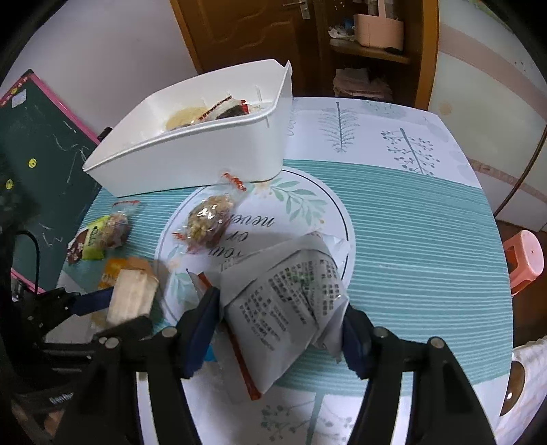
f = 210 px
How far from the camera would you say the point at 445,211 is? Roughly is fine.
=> 17 centimetres
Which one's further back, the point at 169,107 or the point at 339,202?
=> the point at 169,107
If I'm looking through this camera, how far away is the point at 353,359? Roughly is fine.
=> 7 centimetres
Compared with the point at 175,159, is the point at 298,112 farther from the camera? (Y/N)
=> Y
